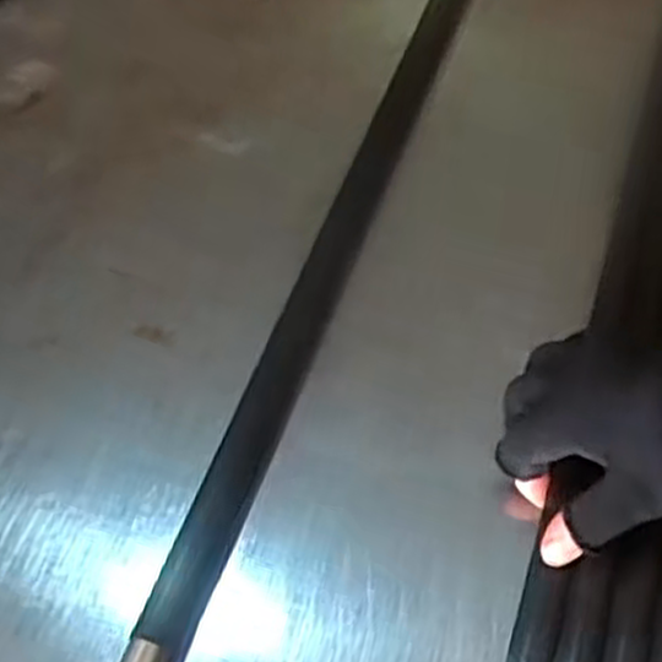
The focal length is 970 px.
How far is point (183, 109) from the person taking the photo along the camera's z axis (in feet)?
2.20

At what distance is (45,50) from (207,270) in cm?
25.4

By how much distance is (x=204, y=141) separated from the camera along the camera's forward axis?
658 mm

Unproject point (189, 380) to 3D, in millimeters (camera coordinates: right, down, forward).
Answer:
(-75, 27, 540)

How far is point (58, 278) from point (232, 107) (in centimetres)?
17.4

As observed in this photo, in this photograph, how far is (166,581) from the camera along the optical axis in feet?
1.54

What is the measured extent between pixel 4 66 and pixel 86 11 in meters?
0.07

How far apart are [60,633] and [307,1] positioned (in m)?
0.48

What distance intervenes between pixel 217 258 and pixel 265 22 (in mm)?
227

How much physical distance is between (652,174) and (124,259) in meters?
0.45

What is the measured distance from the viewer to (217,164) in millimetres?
646

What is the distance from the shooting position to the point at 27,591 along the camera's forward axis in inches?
19.03

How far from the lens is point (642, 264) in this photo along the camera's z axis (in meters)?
0.84

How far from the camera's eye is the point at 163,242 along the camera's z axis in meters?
0.60

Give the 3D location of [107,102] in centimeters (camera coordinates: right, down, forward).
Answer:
(-15.1, -15.8, 69.7)

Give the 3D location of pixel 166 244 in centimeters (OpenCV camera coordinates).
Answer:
(-9.7, -5.2, 60.2)

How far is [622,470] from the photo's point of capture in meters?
0.43

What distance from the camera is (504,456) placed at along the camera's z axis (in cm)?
47.5
